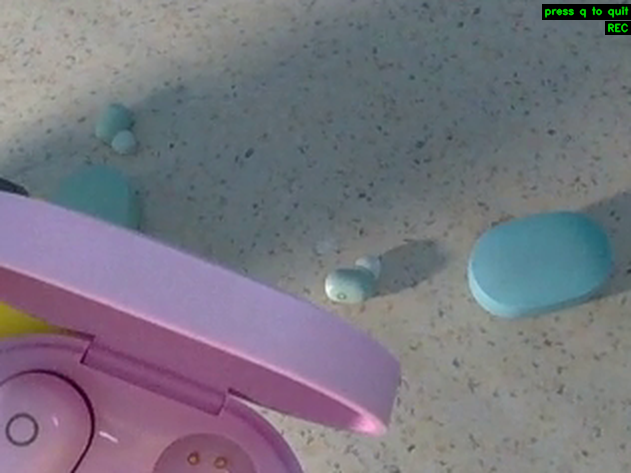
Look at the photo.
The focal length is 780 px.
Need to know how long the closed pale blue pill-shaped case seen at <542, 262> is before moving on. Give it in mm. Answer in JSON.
{"estimate_mm": 61}

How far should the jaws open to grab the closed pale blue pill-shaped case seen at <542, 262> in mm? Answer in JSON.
{"estimate_mm": 42}

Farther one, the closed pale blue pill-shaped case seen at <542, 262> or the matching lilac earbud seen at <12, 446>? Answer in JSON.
{"estimate": "closed pale blue pill-shaped case"}

